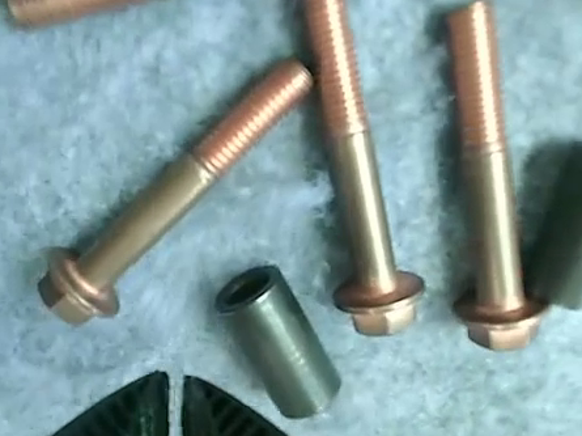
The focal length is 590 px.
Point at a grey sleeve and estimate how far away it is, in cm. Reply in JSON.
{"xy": [277, 341], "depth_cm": 13.3}
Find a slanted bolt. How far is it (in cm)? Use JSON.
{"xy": [171, 202], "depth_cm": 12.6}
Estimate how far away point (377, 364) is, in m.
0.152
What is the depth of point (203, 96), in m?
0.125
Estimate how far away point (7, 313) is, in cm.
14.4
